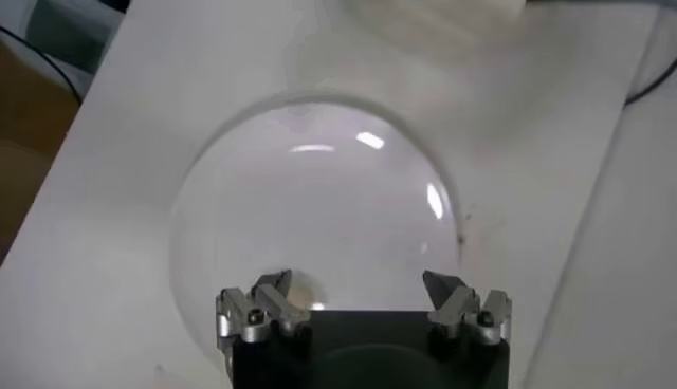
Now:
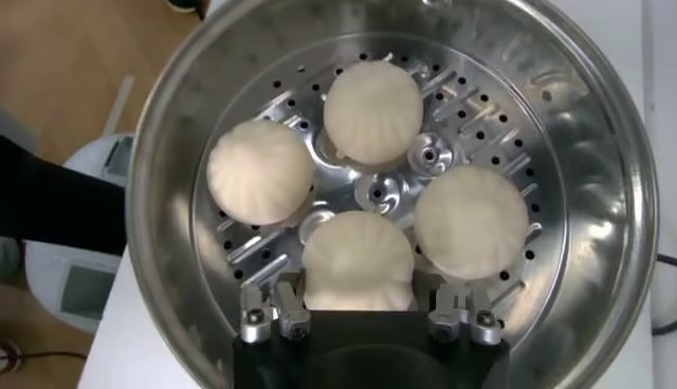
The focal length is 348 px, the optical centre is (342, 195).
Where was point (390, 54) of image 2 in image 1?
out of view
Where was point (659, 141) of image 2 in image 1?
out of view
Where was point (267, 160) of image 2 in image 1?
out of view
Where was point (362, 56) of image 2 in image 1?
out of view
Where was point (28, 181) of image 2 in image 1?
out of view
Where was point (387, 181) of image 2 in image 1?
out of view
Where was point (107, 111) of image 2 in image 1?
out of view
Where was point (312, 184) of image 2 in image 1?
out of view
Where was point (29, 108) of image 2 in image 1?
out of view
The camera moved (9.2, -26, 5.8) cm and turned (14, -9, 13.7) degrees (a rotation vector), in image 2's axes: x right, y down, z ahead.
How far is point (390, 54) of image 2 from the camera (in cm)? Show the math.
In image 1: out of view, so can't triangulate
Depth ≈ 29.4 cm
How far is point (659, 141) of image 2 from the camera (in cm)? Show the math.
In image 1: out of view, so can't triangulate
Depth ≈ 41.4 cm
